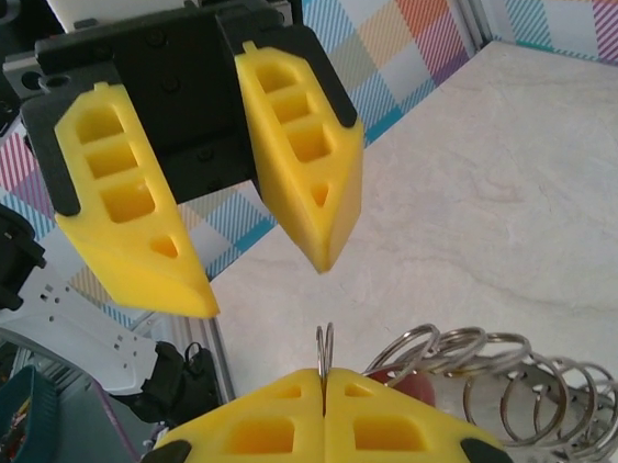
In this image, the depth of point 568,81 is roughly 0.623 m.
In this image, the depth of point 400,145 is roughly 0.753 m.
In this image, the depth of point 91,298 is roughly 0.829 m.
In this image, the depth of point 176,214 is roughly 0.103 m.
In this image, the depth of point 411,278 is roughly 0.570 m.
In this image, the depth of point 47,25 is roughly 0.195 m.
